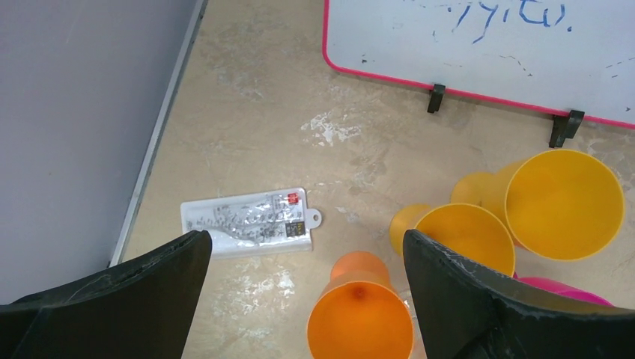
How far away from the viewer does the white packet at (248, 222) sit (centimetres)? No need to be exact. Number only.
43
Which one's nearer, point (526, 338) or point (44, 157)?
point (526, 338)
camera to point (58, 238) distance pls
Measure in centimetres. No need to be exact. Number only.
39
Tell me if point (140, 179) is farther away than point (555, 124). Yes or no?
yes
Given 23 centimetres, is point (0, 198) nearer the camera than that? Yes or no?
no
What's the camera depth reading for point (186, 336) (centimetres)? No need to be exact. Number only.
12
Estimate, in the real 3D scene, the distance from point (555, 124) to the white packet at (248, 222). Measure in centimetres. No need to be exact. Number only.
40
